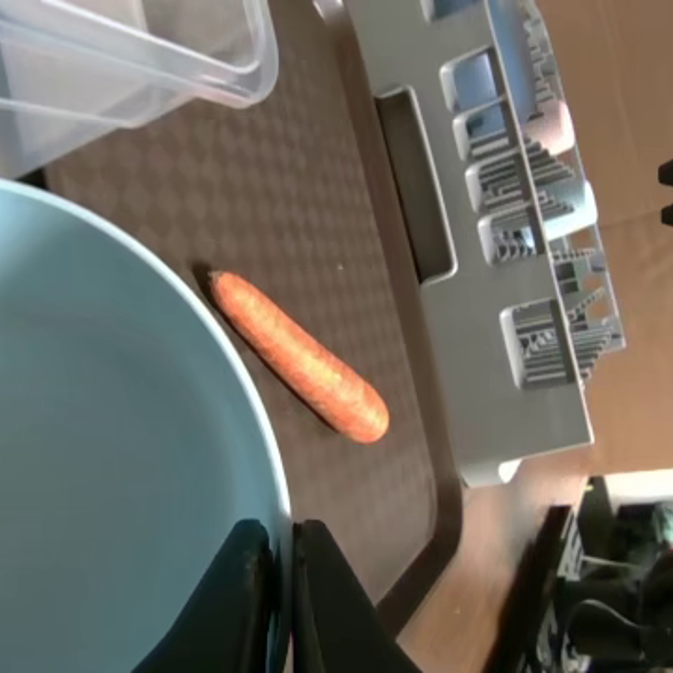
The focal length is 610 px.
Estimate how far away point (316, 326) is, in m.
0.330
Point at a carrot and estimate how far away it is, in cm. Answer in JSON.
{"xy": [328, 384], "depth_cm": 28.6}
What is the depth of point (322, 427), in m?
0.313
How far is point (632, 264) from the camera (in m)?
0.957
